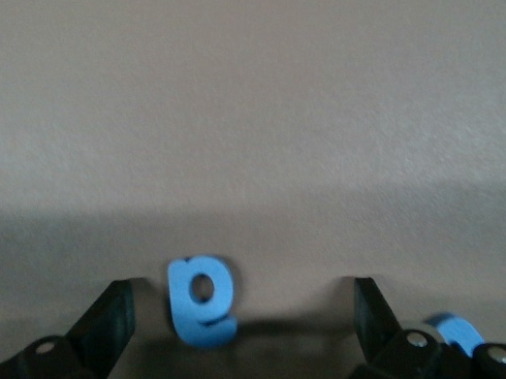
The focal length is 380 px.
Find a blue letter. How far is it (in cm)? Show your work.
Pixel: (202, 323)
Endpoints: (198, 257), (207, 347)
Apparent span = √((207 − 198)² + (347 − 257)²) = 90 px
True span ≈ 3.3 cm
Depth = focal length × true span ÷ apparent span = 380 × 3.3 ÷ 90 = 13.9 cm
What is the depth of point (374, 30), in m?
0.165
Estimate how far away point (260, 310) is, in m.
0.150
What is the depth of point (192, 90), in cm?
16.0
